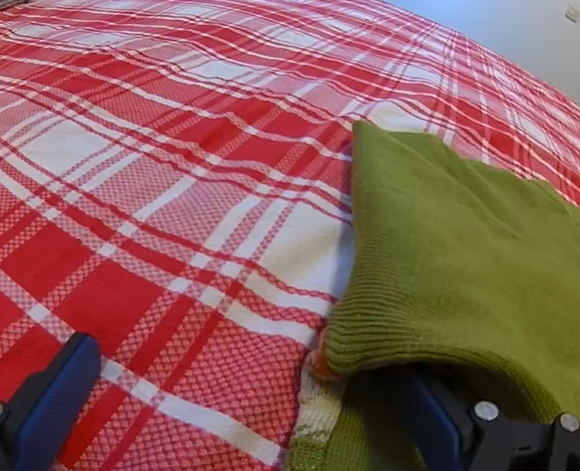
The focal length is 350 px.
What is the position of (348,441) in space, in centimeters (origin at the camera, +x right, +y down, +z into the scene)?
(1.9, 5.9, 8.7)

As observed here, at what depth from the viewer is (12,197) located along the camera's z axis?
0.417ft

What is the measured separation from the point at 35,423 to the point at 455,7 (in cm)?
225.0

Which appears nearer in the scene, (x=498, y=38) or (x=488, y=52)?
(x=488, y=52)

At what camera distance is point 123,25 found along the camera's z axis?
33.7 cm

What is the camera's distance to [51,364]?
7.3cm

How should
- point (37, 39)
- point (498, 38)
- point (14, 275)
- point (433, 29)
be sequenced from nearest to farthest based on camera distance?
point (14, 275), point (37, 39), point (433, 29), point (498, 38)

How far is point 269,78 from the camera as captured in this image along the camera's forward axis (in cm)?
27.5

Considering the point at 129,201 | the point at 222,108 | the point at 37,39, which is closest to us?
the point at 129,201

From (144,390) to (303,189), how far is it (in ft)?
0.39

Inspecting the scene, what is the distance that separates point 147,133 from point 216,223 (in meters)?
0.09

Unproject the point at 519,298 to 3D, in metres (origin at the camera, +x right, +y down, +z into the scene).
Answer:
(0.102, 0.026, 0.126)

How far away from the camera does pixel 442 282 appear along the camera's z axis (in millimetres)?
113

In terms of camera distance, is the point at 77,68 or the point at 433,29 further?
the point at 433,29

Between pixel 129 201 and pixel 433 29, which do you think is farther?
pixel 433 29

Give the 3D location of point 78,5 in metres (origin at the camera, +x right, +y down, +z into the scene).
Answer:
(-0.354, -0.417, 0.427)

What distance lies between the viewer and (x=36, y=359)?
8.4 centimetres

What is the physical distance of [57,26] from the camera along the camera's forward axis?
330 mm

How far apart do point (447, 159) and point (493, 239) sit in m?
0.08

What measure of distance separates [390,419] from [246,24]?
0.45 m

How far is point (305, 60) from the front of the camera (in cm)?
32.7

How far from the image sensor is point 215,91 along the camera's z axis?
242mm

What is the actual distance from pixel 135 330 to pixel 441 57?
1.941 feet
